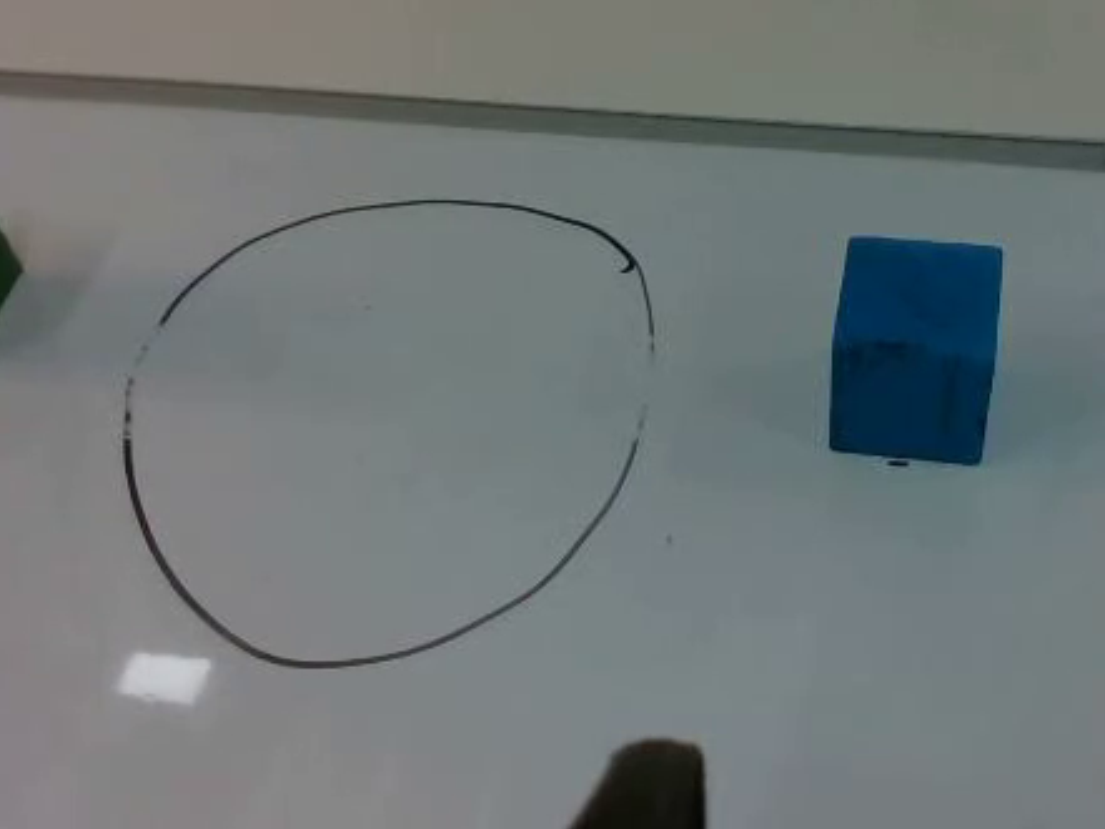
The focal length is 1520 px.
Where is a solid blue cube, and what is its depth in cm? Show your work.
Location: (918, 304)
Opposite edges: (907, 457), (921, 242)
Apparent size = √((921 - 907)² + (457 - 242)²) = 215 px
Physical size ≈ 6.8 cm
Distance from the camera = focal length · physical size / apparent size = 1520 · 6.8 / 215 = 48.1 cm
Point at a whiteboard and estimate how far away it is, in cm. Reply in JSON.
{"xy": [407, 411], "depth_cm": 51.1}
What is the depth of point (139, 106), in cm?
63.1
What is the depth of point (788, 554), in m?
0.464
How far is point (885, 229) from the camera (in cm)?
55.9
